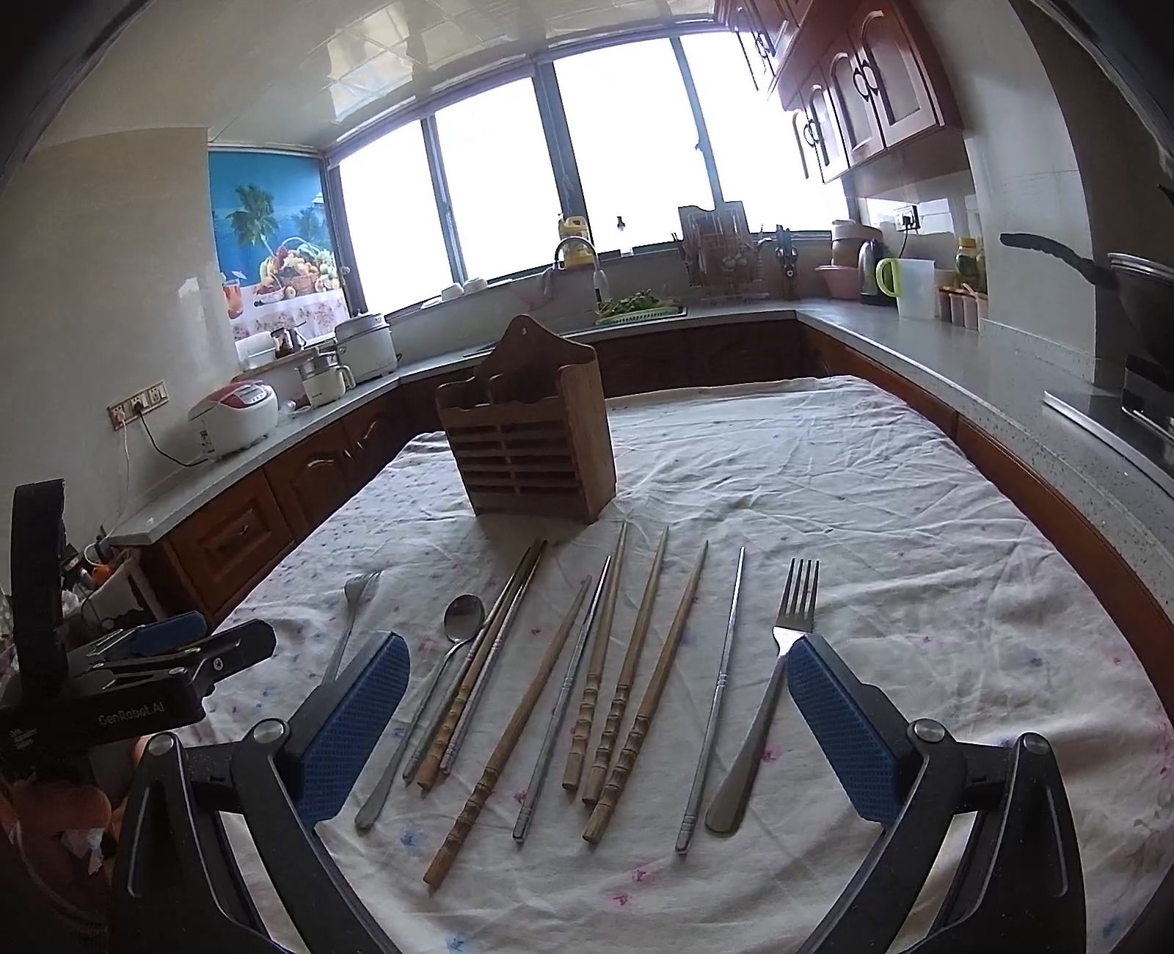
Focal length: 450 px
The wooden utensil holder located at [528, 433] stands 15.3 cm high.
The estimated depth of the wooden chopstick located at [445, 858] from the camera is 14.5 cm.
